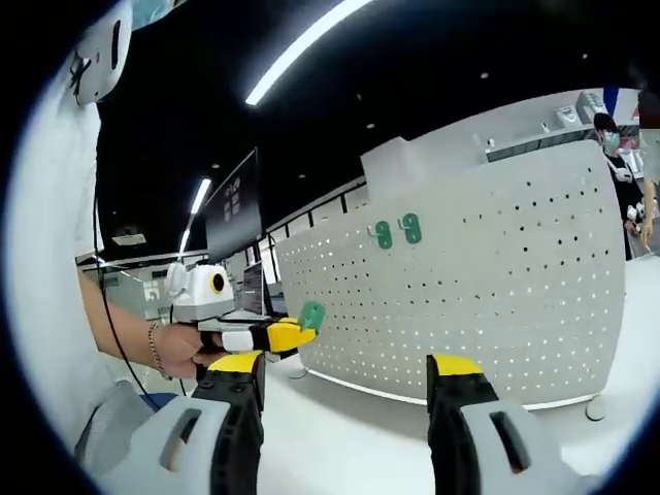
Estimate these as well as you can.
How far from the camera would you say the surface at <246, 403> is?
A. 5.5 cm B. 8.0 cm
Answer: A.
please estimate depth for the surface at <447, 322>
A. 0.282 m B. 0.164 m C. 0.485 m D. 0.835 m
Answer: A.
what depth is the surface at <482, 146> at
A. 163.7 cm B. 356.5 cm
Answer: A.
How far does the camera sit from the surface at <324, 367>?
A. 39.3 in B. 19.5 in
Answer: B.
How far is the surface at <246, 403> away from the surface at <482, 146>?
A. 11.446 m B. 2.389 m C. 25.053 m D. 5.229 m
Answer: B.
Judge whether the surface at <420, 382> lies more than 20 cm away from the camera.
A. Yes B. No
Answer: A.
